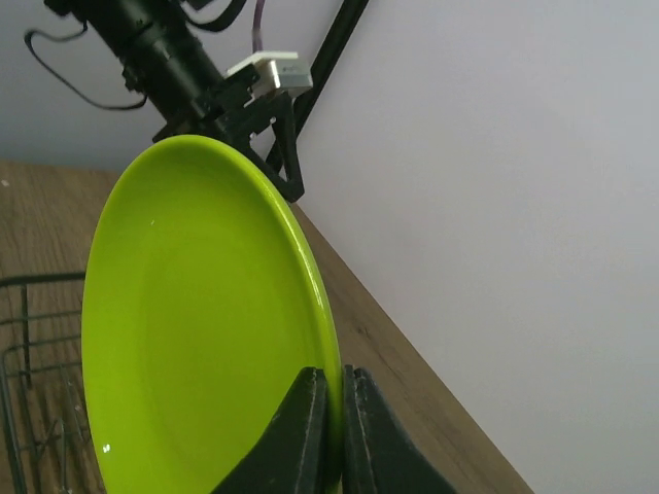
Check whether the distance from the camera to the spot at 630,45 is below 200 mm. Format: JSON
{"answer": false}

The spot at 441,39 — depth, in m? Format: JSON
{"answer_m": 0.633}

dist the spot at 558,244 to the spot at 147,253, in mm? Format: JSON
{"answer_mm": 521}

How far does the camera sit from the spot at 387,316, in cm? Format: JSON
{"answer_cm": 70.5}

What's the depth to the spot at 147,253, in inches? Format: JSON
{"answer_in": 6.6}

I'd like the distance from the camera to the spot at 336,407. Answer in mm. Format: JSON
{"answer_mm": 84}

